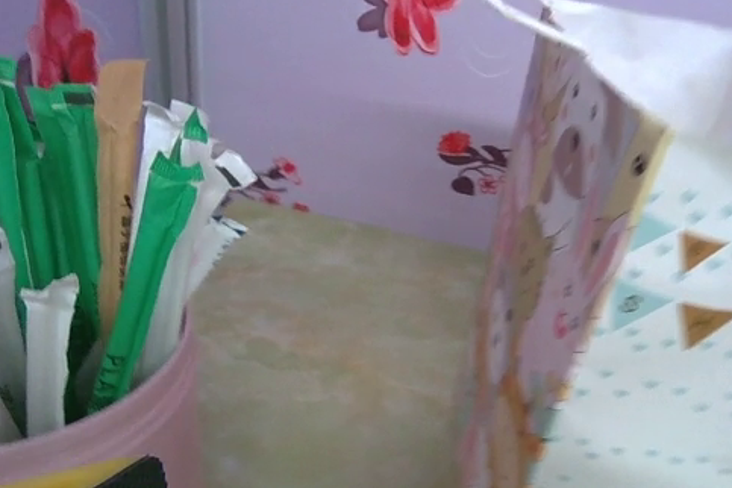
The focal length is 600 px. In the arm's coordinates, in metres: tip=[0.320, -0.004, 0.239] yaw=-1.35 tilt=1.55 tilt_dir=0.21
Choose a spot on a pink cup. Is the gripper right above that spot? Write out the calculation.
Pink cup: pixel (153, 422)
Where the gripper would land: below the picture
Offset right in the picture ≈ -0.084 m
Offset up in the picture ≈ 0.073 m
Picture right, in the arm's axes = (cos(yaw), sin(yaw)) = (cos(-1.35), sin(-1.35)) = (0.219, -0.976)
Picture up, in the arm's axes = (-sin(yaw), cos(yaw)) = (0.976, 0.219)
Move = offset right · picture right + offset up · picture up = -0.084 · (0.219, -0.976) + 0.073 · (0.976, 0.219) = (0.053, 0.098) m
Target = tip + move = (0.320, -0.004) + (0.053, 0.098) = (0.373, 0.094) m
Length of the move = √(0.053² + 0.098²) = 0.111 m
Lined up (within 0.02 m)? 0.111 ≥ 0.02, so no
